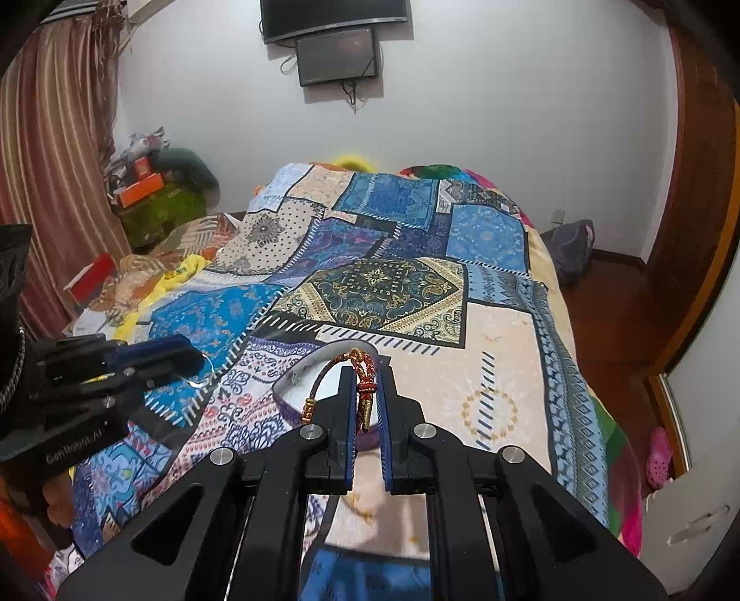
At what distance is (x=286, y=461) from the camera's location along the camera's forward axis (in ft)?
0.215

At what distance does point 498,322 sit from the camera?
31.0 cm

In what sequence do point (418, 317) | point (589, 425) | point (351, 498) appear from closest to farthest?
point (351, 498) < point (589, 425) < point (418, 317)

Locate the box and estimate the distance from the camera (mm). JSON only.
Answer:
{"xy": [289, 384], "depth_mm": 235}

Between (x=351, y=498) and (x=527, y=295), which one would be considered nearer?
(x=351, y=498)

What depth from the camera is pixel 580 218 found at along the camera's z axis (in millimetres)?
1297

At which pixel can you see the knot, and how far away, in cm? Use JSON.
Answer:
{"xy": [366, 393], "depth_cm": 11.5}

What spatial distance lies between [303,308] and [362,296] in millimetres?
74

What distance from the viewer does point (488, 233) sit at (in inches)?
24.46

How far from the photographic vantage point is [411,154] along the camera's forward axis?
51.89 inches

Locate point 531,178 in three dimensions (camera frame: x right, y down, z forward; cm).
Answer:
(93.2, -69.4, 124.1)

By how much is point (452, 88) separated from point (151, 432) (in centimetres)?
158.8

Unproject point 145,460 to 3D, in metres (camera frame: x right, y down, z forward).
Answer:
(-0.222, 0.160, 0.199)

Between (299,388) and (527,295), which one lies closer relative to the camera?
(299,388)

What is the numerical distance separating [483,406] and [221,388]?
0.260 meters

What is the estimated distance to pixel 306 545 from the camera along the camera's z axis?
5.52 inches

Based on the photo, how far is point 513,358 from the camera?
0.874ft

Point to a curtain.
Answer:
(46, 185)

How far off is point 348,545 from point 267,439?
0.378 feet

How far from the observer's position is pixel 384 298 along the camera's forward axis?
349 mm
